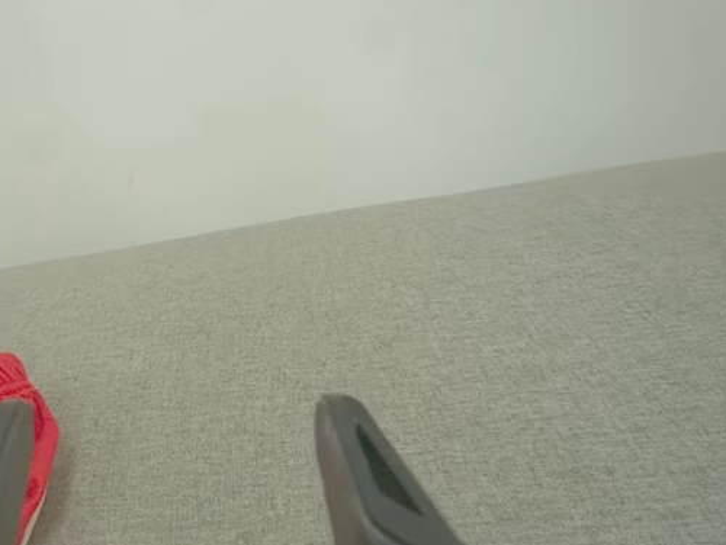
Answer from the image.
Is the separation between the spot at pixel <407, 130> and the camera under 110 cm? yes
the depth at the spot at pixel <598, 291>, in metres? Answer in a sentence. The spot at pixel <598, 291> sits 0.320 m from the camera.
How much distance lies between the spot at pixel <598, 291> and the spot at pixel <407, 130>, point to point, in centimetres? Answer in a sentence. Taking depth into account, the spot at pixel <598, 291> and the spot at pixel <407, 130> are 31.6 cm apart.
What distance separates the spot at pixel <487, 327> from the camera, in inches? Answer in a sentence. The spot at pixel <487, 327> lies at roughly 11.8 in from the camera.
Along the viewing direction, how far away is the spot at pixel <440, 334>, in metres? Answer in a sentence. In camera coordinates, the spot at pixel <440, 334> has a depth of 0.297 m.
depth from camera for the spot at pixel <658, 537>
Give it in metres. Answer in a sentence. The camera sees the spot at pixel <658, 537> at a depth of 0.203 m.
